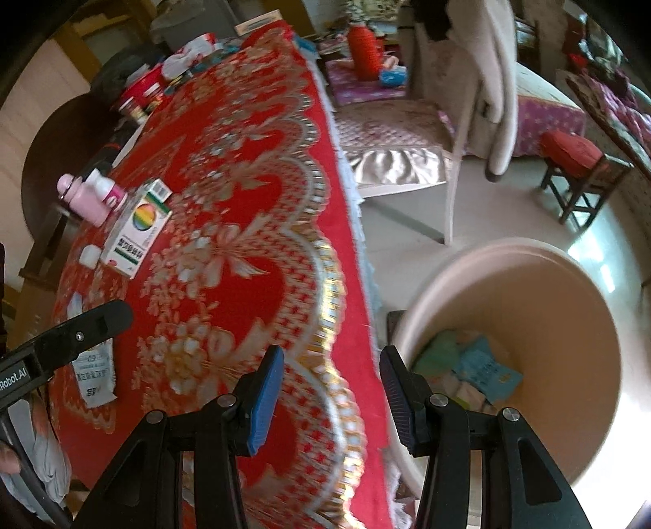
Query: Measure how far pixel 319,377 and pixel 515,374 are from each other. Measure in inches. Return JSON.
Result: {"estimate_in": 14.7}
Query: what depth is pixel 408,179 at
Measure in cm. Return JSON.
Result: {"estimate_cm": 61.9}
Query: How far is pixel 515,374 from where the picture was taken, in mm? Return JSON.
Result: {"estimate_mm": 315}
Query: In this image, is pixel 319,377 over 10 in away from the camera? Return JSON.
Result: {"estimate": false}
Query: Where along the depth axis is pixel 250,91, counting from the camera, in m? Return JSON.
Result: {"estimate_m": 0.403}
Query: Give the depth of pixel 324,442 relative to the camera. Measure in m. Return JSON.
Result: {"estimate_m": 0.130}
